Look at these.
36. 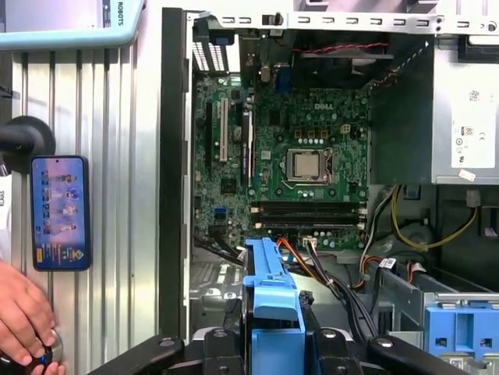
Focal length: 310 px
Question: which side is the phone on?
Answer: Left

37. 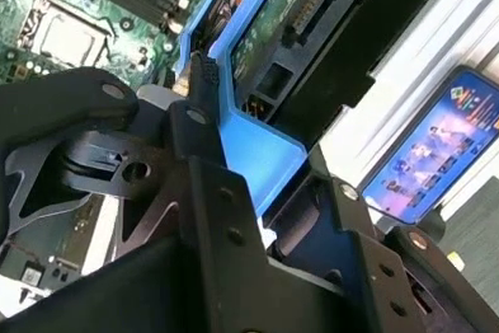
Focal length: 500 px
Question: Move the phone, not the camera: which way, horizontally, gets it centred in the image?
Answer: Left

